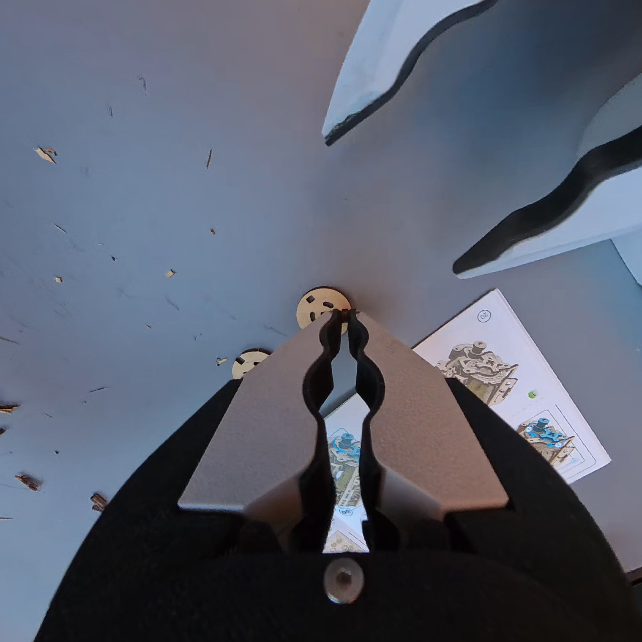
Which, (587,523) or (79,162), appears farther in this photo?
(79,162)

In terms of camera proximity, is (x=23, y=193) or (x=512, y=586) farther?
(x=23, y=193)

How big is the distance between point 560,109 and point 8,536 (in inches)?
14.68

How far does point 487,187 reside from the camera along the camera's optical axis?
5.50 inches

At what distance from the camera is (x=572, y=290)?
0.500 feet

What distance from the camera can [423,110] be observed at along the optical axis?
5.20 inches

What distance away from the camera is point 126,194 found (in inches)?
5.85

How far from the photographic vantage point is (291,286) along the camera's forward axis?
0.16 metres

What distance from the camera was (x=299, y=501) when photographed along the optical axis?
2.69 inches

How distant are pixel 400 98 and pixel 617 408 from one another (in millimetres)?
194

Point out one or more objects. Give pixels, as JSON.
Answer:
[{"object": "disc", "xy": [317, 307]}]

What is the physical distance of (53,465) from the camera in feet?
0.66

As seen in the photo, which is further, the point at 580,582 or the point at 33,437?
the point at 33,437

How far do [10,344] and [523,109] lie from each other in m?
0.25

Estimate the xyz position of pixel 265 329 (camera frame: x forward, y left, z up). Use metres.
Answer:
(0.167, 0.026, -0.005)

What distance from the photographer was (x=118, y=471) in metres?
0.20

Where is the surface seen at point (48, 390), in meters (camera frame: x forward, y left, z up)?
(0.183, 0.136, -0.036)

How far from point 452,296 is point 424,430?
0.10 metres
